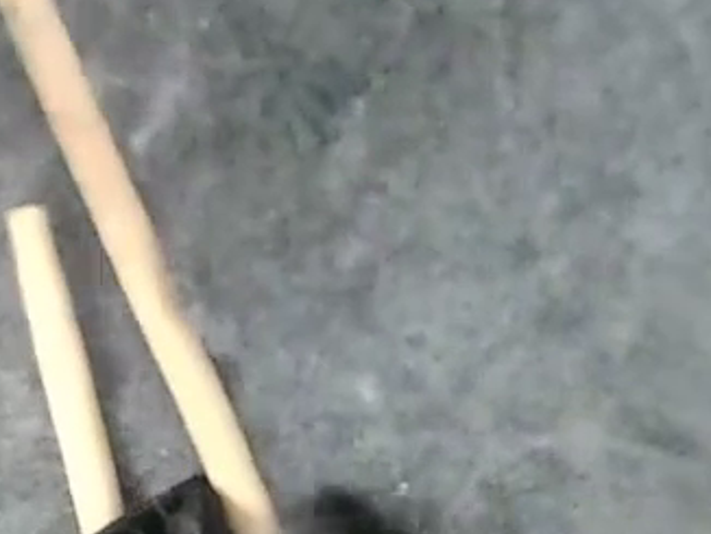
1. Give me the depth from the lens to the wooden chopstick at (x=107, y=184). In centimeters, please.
Close to 11.0 centimeters.
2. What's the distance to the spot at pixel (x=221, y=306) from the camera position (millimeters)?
Looks like 113 millimeters.
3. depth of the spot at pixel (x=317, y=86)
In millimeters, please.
Approximately 110 millimeters.
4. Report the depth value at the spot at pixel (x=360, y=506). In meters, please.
Roughly 0.117 meters from the viewpoint.
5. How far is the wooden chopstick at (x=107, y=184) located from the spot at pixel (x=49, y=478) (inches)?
I'd say 1.4 inches.
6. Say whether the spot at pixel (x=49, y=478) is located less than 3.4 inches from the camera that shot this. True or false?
false
